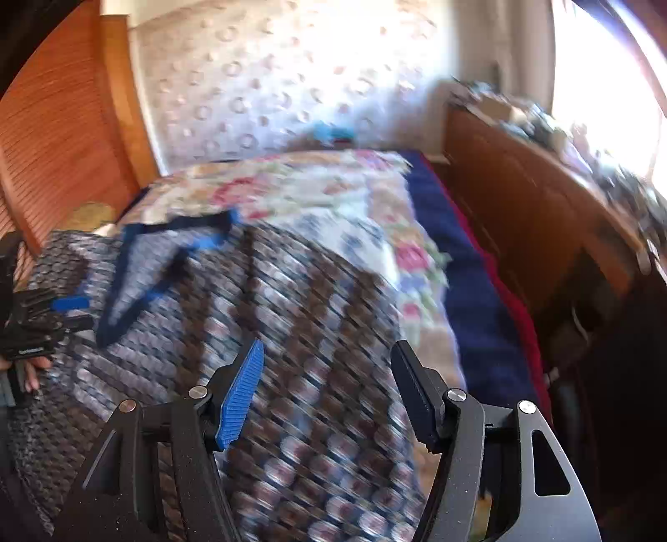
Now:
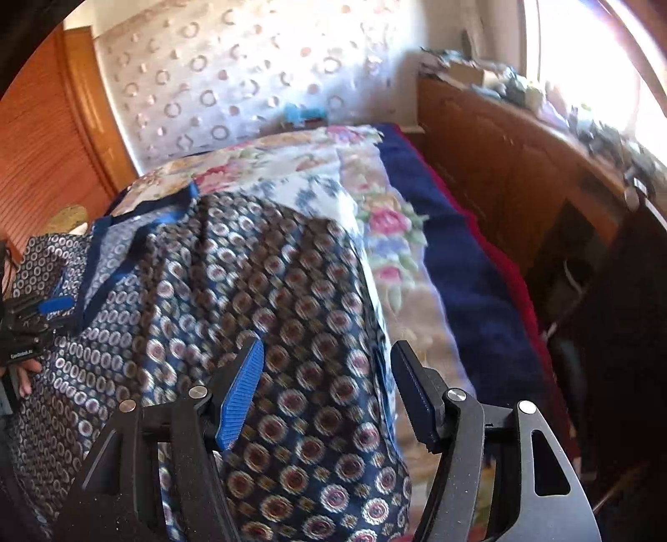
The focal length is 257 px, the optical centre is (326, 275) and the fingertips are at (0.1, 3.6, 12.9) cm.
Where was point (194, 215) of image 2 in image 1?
[240, 247]
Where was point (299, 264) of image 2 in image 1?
[349, 318]
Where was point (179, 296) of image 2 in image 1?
[233, 337]
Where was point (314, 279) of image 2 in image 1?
[362, 333]
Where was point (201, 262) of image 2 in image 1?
[250, 300]
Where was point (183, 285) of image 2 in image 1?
[234, 325]
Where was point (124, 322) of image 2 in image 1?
[164, 349]
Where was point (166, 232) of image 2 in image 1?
[208, 261]
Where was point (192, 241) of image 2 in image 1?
[240, 277]
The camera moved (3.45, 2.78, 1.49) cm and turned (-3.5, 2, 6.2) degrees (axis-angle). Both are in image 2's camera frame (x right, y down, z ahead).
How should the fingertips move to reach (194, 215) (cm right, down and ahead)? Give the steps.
In image 1: (240, 247)
Lens distortion: too large to triangulate
Depth ≈ 24.1 cm
Right of the camera ≈ -13.9 cm
Down from the camera ≈ -6.4 cm
From the fingertips = (right, down, depth) − fingertips = (-13.9, -6.4, 24.1) − (0.1, 3.6, 12.9) = (-14.0, -10.0, 11.2) cm
Between the fingers? no
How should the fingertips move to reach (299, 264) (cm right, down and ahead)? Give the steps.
In image 1: (349, 318)
Lens distortion: small
Corrected for the turn = (349, 318) rotated by (3.5, -2, -6.2) degrees = (343, 300)
Shift in x = 343 − 299 = 44 px
Pixels from centre = 343 − 326 = 17 px
Depth = (focal length × move right − pixels from centre × move ahead) / shift = (257 × 3.45 − 17 × 1.49) / 44 = (886.65 − 25.33) / 44 = 861.32 / 44 = 19.6 cm
Right of the camera = (x − centre x) × depth / focal length = (299 − 326) × 19.6 / 257 = -2.1 cm
Down from the camera = (y − centre y) × depth / focal length = (264 − 275) × 19.6 / 257 = -0.8 cm
From the fingertips = (right, down, depth) − fingertips = (-2.1, -0.8, 19.6) − (0.1, 3.6, 12.9) = (-2.2, -4.4, 6.7) cm
Between the fingers? no
